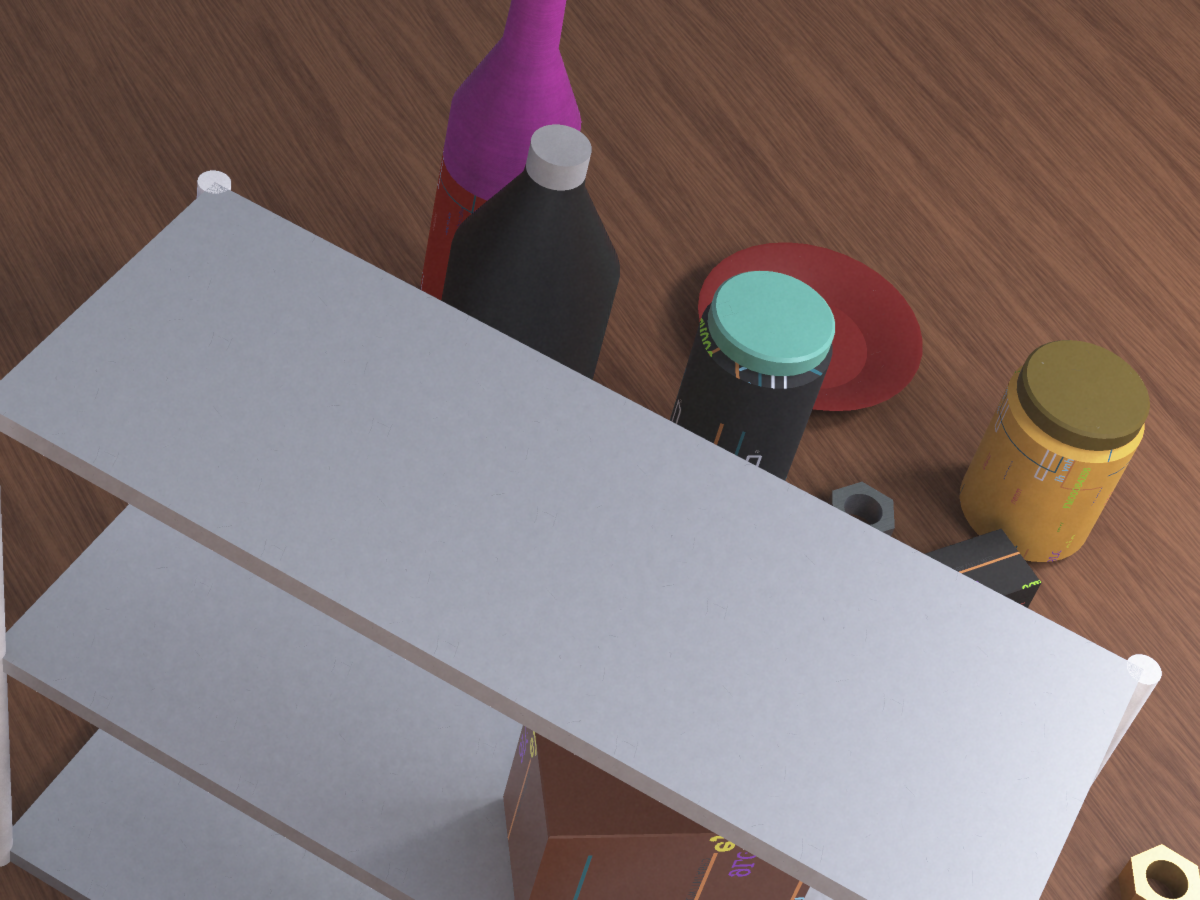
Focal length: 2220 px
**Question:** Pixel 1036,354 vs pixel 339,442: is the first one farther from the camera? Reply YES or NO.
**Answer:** YES.

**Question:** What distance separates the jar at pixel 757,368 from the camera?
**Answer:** Maybe 1.25 m.

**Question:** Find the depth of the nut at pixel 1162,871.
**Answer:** 1.24 m from the camera.

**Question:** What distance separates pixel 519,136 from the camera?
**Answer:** Approximately 1.25 m.

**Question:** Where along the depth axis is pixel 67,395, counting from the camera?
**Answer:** I'd estimate 0.88 m.

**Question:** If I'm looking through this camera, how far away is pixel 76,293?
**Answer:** Roughly 1.38 m.

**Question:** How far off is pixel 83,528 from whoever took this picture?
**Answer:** 1.27 m from the camera.

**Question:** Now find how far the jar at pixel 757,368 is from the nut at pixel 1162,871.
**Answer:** I'd say 0.36 m.

